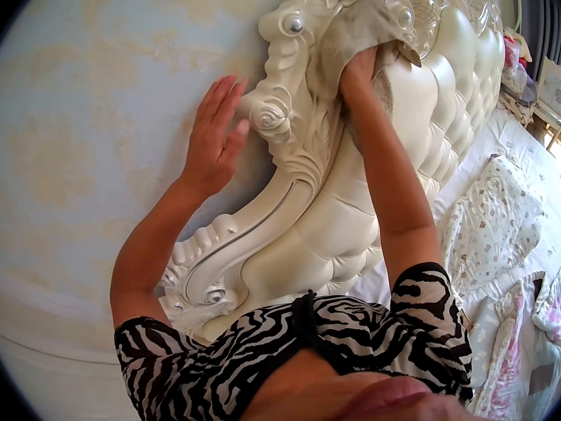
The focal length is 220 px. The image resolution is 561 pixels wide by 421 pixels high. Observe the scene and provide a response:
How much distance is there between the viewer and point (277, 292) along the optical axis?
524 millimetres

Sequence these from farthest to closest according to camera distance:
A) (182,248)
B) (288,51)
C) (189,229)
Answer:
(189,229) > (182,248) > (288,51)

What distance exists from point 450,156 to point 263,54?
74.0 centimetres

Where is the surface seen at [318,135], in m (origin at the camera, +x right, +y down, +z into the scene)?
(0.058, -0.115, 0.314)

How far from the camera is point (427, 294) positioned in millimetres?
196

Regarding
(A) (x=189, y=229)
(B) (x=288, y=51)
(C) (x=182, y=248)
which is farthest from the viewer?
(A) (x=189, y=229)

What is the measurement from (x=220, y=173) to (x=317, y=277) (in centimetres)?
42.3

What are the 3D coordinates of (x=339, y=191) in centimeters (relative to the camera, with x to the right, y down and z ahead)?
(11.5, -3.6, 40.9)

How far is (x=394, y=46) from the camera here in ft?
0.822

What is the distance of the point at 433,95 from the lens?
0.337 meters

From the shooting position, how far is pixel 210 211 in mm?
450

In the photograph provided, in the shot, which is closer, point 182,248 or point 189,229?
point 182,248

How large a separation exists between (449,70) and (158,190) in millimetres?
700

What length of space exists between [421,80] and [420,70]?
22mm

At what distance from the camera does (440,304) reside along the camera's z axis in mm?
179

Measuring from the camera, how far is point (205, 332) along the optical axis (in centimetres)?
57.0

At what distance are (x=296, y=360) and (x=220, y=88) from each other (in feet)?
1.110

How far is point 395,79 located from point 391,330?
1.208 ft

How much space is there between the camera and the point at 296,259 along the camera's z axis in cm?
44.8

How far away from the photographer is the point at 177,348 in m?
0.226

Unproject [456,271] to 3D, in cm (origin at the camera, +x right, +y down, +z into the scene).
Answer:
(73.0, 26.6, 65.8)

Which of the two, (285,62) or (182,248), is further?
(182,248)

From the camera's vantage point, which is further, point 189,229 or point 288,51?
point 189,229
